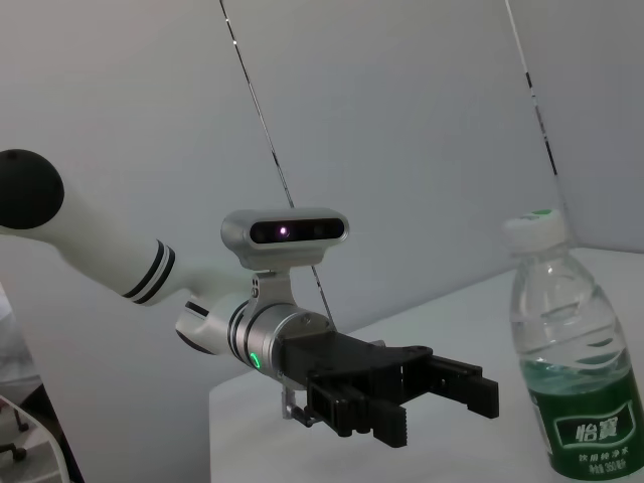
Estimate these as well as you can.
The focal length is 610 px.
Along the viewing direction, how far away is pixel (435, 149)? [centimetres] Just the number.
92.7
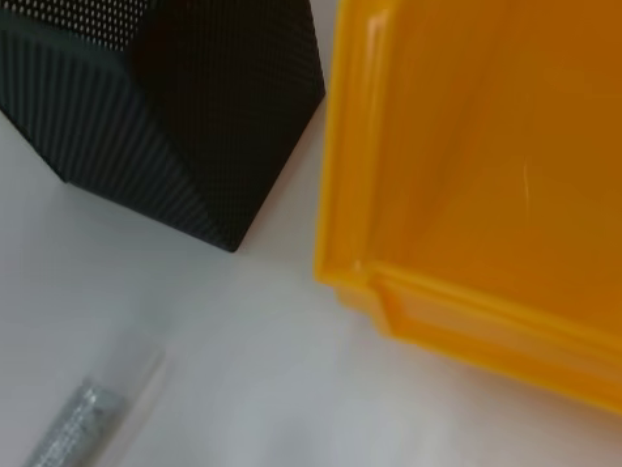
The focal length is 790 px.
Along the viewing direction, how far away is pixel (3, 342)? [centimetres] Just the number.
26.0
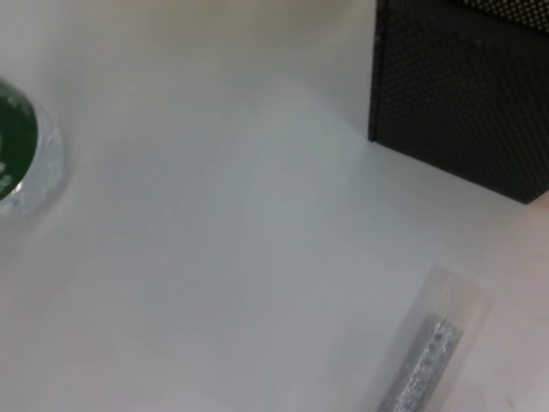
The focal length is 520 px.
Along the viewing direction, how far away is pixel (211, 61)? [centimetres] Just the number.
24.8
